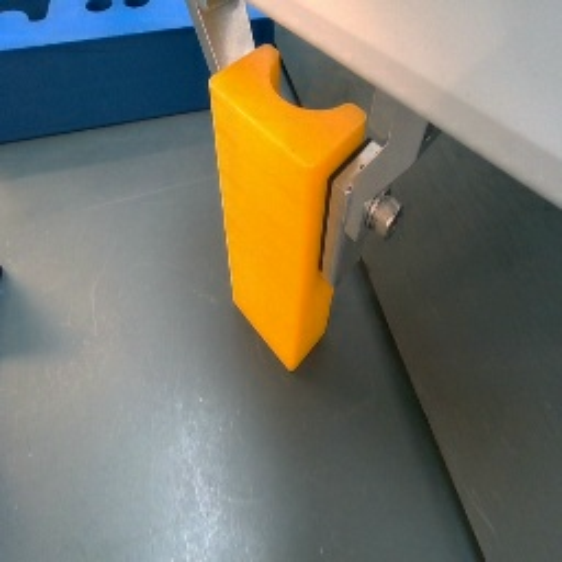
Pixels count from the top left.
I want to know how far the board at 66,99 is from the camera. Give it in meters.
0.243 meters
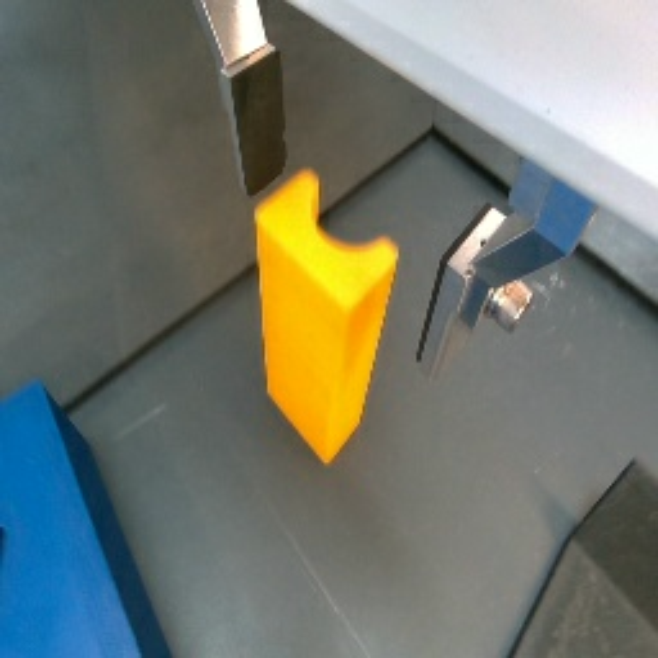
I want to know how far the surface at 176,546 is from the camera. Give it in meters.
0.190 meters
